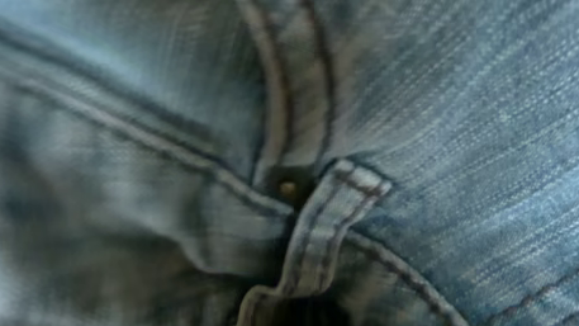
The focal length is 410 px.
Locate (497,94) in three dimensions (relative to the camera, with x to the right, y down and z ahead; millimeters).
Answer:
(49, -16, 94)

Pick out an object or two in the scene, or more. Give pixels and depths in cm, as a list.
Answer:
- small brass rivet [286,187]: 10.0 cm

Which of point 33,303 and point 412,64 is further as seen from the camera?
point 33,303

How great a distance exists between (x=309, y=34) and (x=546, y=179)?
0.227 ft

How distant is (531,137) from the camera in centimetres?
9.7

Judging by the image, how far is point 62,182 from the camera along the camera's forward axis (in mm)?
104

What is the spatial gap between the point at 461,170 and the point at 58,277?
0.353ft

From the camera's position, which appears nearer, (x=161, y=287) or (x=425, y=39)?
(x=425, y=39)

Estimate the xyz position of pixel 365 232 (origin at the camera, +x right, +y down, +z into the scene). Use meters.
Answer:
(0.019, 0.018, 0.102)

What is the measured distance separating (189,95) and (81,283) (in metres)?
0.058

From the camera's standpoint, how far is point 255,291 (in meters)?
0.106

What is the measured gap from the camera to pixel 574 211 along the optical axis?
10.2 centimetres

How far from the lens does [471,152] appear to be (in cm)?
9.8

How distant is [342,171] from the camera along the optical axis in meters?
0.099

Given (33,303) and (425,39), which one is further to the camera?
(33,303)

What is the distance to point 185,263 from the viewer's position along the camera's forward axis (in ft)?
0.352

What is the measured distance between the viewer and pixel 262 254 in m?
0.104
